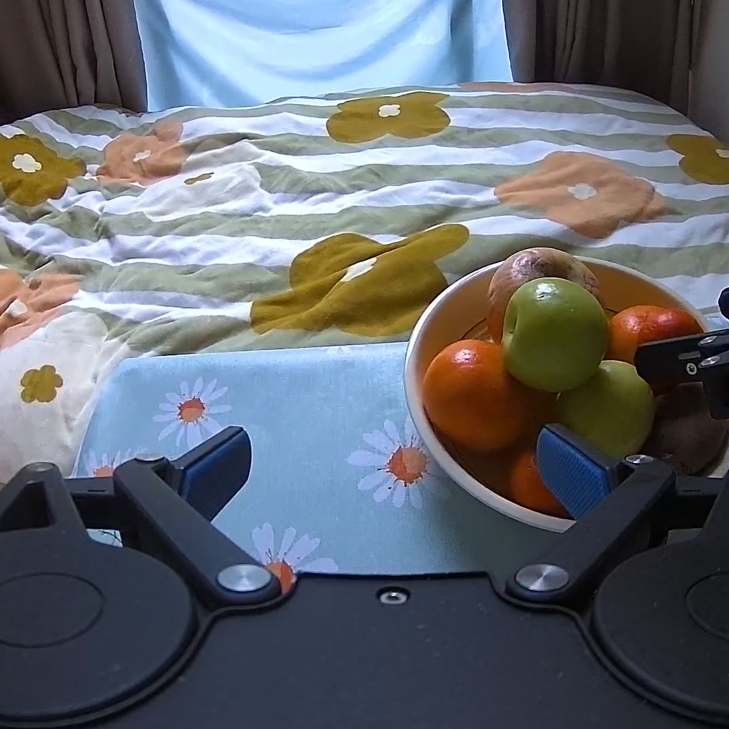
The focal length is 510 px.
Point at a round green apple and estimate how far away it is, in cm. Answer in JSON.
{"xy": [554, 342], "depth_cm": 21.4}
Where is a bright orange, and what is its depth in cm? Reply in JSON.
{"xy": [474, 403], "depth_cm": 23.5}
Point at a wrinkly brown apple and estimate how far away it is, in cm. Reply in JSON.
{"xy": [535, 262], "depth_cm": 27.6}
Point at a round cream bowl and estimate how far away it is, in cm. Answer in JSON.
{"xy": [452, 317], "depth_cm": 31.0}
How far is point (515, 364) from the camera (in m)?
0.223
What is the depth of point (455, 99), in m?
1.041
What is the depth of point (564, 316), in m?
0.214
